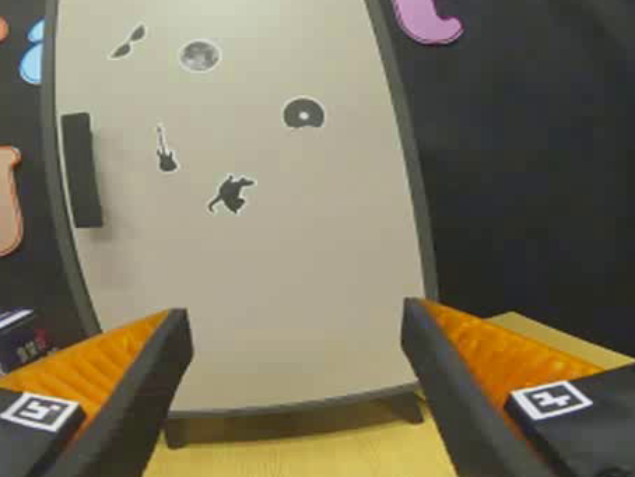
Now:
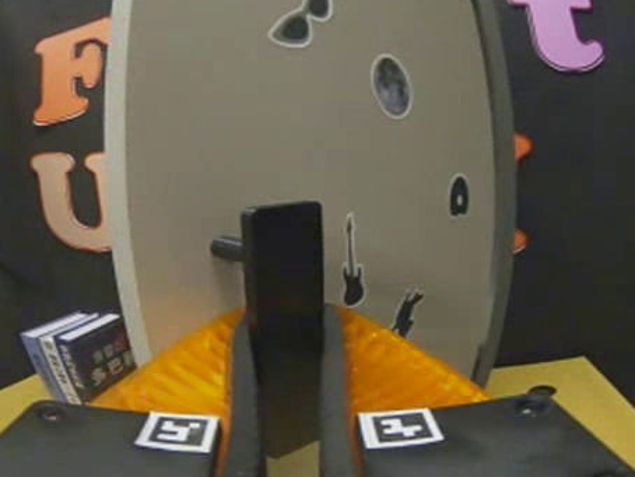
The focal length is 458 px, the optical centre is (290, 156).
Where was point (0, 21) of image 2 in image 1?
out of view
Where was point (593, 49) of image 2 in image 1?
[452, 24]
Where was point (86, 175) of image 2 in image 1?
out of view
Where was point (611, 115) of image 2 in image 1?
[480, 79]
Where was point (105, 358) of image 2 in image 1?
[29, 354]
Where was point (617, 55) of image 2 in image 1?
[474, 29]
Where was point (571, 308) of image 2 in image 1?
[474, 257]
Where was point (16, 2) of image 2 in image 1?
out of view
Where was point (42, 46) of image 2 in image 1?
out of view
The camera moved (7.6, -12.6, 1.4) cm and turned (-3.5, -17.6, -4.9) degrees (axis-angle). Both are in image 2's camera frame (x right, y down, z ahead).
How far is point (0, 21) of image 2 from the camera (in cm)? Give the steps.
Same point in image 1: out of view, so can't triangulate
Estimated depth: about 129.3 cm
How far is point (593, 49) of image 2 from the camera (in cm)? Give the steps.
Same point in image 1: (452, 24)
Lens distortion: too large to triangulate
Estimated depth: about 89.4 cm
